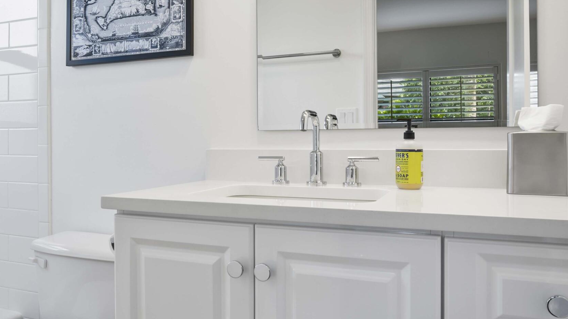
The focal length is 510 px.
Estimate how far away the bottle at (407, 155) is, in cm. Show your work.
Opposite edges: (409, 117), (409, 189)
True size: about 18.9 cm
Apparent size = 189 - 117 = 72 px
Distance = focal length * true size / apparent size = 510 * 18.9 / 72 = 133.9 cm
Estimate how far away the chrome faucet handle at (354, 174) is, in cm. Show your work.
Opposite edges: (346, 159), (378, 159)
True size: about 8.6 cm
Apparent size = 378 - 346 = 32 px
Distance = focal length * true size / apparent size = 510 * 8.6 / 32 = 137.1 cm
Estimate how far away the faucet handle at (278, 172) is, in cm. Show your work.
Opposite edges: (258, 156), (288, 183)
True size: about 11.7 cm
Apparent size = sqrt((288 - 258)^2 + (183 - 156)^2) = 40 px
Distance = focal length * true size / apparent size = 510 * 11.7 / 40 = 149.2 cm
